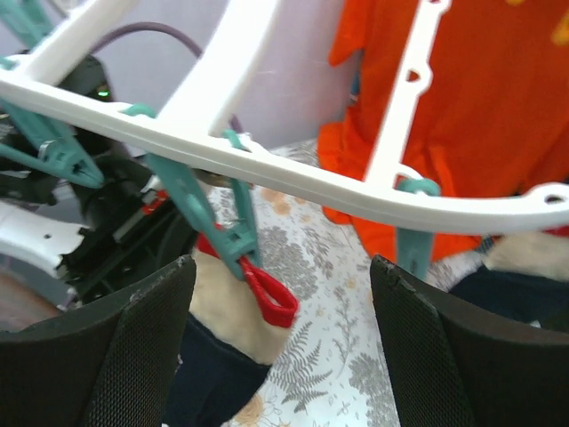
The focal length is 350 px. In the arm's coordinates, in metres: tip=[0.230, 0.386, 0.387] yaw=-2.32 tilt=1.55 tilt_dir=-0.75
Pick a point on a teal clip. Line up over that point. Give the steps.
Teal clip: at (236, 242)
Going straight down, the gripper lands at: (313, 417)
Error right in the picture ≈ -0.021 m
Error up in the picture ≈ 0.012 m
Picture right, in the arm's axes = (cos(yaw), sin(yaw)) = (cos(-2.32), sin(-2.32)) = (-0.681, -0.732)
Picture up, in the arm's axes = (-sin(yaw), cos(yaw)) = (0.732, -0.681)
Move = error right · picture right + error up · picture up = -0.021 · (-0.681, -0.732) + 0.012 · (0.732, -0.681) = (0.023, 0.007) m
Target = tip + move = (0.230, 0.386) + (0.023, 0.007) = (0.253, 0.393) m
Length of the move = √(0.023² + 0.007²) = 0.024 m
Lined up to begin with (within 0.02 m)? 0.024 ≥ 0.02, so no
